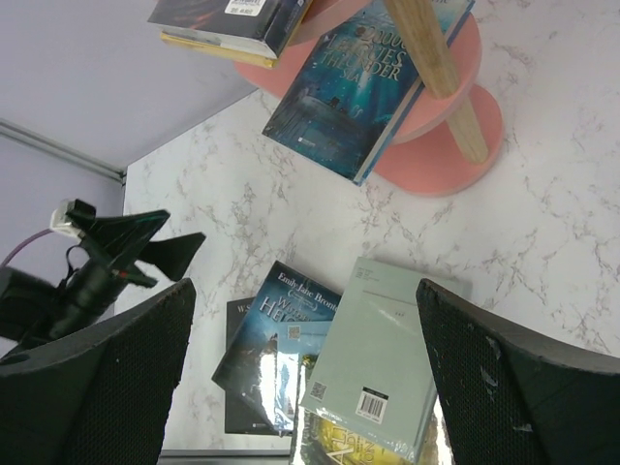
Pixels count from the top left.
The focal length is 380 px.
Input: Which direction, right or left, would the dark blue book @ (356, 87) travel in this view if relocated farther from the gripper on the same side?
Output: right
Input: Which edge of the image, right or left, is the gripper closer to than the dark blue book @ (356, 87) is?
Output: left
